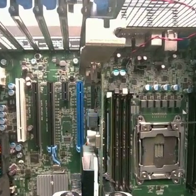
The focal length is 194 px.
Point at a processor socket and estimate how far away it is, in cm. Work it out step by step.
Pixel: (158, 147)
Opposite edges: (158, 122), (158, 178)
Apparent size = 178 - 122 = 56 px
True size ≈ 8.4 cm
Distance from the camera = focal length * true size / apparent size = 194 * 8.4 / 56 = 29.1 cm
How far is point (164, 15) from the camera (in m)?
0.204
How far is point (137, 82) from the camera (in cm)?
27.8
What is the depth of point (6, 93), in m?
0.270
